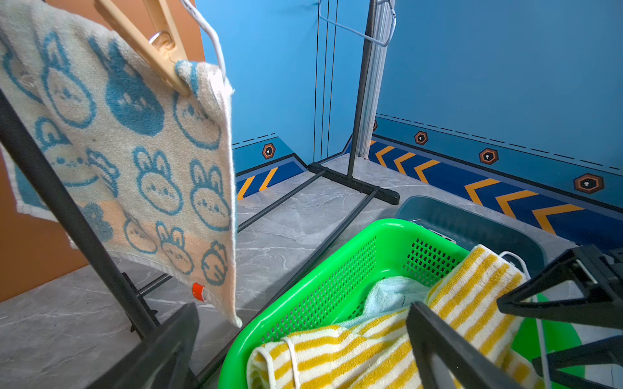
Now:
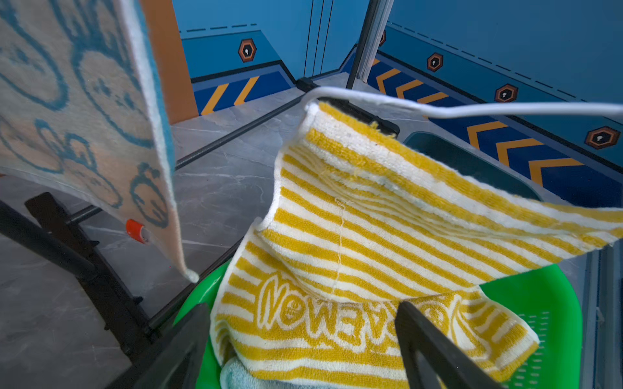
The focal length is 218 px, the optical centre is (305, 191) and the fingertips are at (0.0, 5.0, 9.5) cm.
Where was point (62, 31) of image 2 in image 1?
[191, 181]
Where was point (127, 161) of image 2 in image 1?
[205, 240]
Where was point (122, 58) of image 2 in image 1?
[219, 191]
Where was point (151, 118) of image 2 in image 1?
[231, 216]
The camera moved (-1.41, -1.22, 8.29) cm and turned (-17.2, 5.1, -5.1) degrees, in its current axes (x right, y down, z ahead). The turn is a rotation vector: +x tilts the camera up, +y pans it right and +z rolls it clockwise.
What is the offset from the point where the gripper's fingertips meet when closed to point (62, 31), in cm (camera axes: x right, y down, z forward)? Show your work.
In image 1: (191, 181)
Lens distortion: small
Corrected for the turn = (191, 181) rotated by (17.2, -5.1, 5.1) degrees = (160, 97)
Parallax in x = 160 - 62 = 98 px
Pixels from centre = 160 - 305 = -145 px
Depth = (focal length * move right - pixels from centre * move ahead) / parallax = (218 * (-1.41) - (-145) * 8.29) / 98 = (-307.38 - (-1202.05)) / 98 = 894.67 / 98 = 9.1 cm
Right of the camera ~ -10.2 cm
Down from the camera ~ -6.3 cm
Offset = (right, down, depth) - fingertips = (-10.2, -6.3, 9.1) - (0.0, 5.0, 9.5) = (-10.2, -11.3, -0.4) cm
Would closing now pinch that exact spot? no
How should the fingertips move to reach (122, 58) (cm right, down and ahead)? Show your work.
In image 1: (219, 191)
Lens distortion: small
Corrected for the turn = (219, 191) rotated by (17.2, -5.1, 5.1) degrees = (194, 113)
Parallax in x = 194 - 122 = 72 px
Pixels from centre = 194 - 305 = -111 px
Depth = (focal length * move right - pixels from centre * move ahead) / parallax = (218 * (-1.41) - (-111) * 8.29) / 72 = (-307.38 - (-920.19)) / 72 = 612.81 / 72 = 8.5 cm
Right of the camera ~ -7.1 cm
Down from the camera ~ -4.9 cm
Offset = (right, down, depth) - fingertips = (-7.1, -4.9, 8.5) - (0.0, 5.0, 9.5) = (-7.1, -9.9, -1.0) cm
Would closing now pinch that exact spot? no
